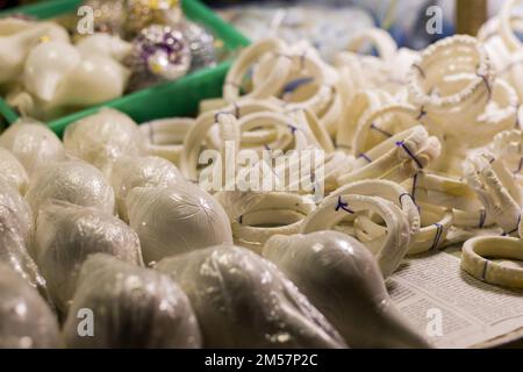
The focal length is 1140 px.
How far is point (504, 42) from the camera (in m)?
1.04
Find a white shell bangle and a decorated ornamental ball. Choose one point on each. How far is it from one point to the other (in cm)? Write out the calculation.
White shell bangle: pixel (364, 205), depth: about 78.0 cm
Decorated ornamental ball: pixel (159, 56), depth: about 105.3 cm
Difference in the image plane: about 21.1 cm
Depth difference = 105.3 - 78.0 = 27.3 cm
Total distance = sqrt(difference in the image plane^2 + depth difference^2) = sqrt(21.1^2 + 27.3^2) = 34.5 cm
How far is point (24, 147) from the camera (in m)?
0.88
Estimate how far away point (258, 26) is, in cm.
125.0
